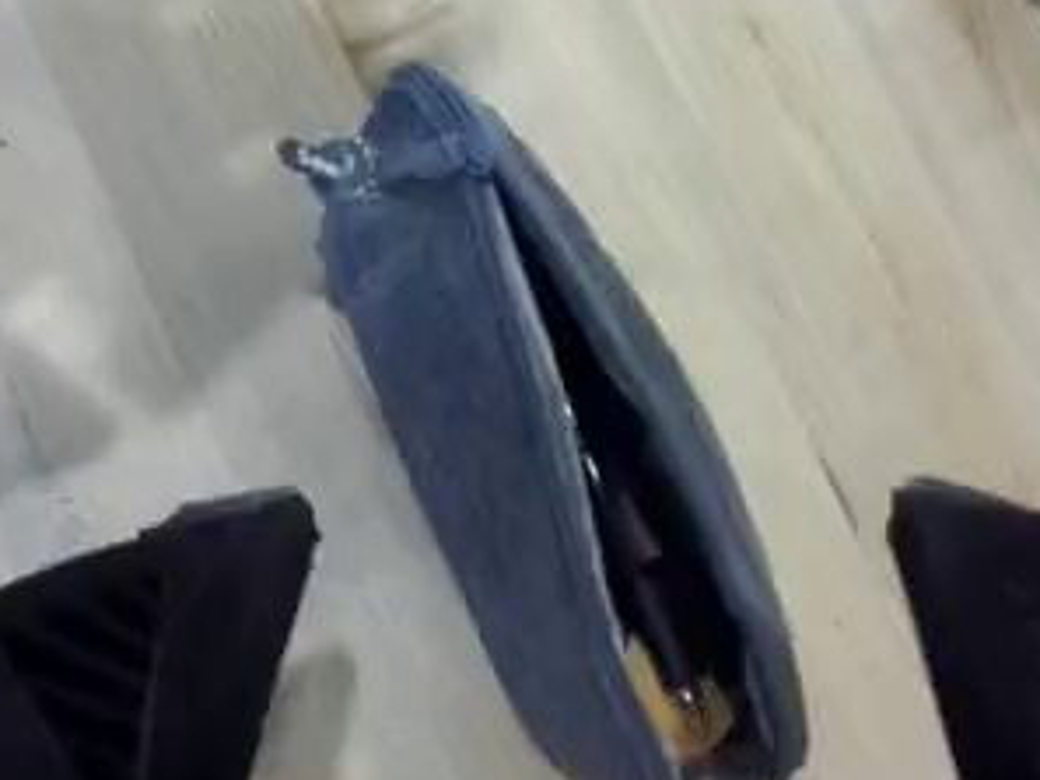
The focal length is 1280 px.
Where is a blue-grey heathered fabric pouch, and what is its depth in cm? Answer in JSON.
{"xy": [544, 410], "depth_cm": 33.7}
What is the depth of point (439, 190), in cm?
34.2
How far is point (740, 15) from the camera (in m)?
0.476
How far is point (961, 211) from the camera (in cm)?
47.8
